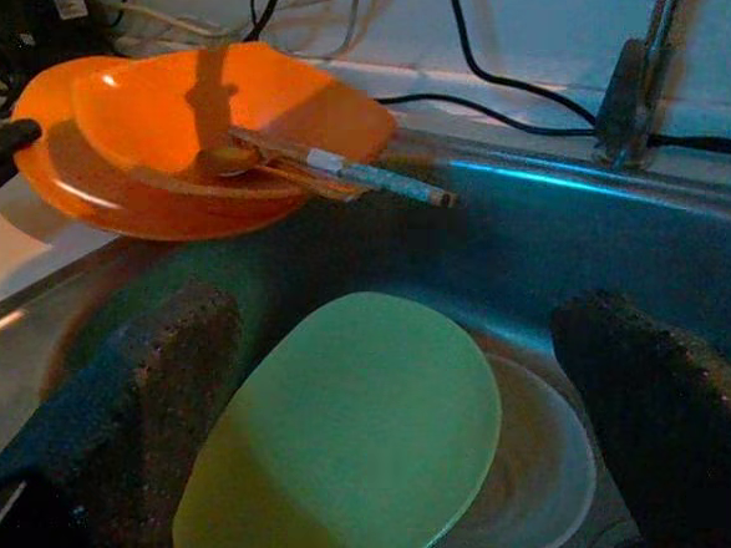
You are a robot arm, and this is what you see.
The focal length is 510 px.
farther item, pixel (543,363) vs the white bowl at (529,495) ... pixel (543,363)
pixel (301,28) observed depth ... 524 mm
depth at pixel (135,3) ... 631 mm
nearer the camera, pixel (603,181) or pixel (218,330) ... pixel (218,330)
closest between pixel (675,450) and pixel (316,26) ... pixel (675,450)
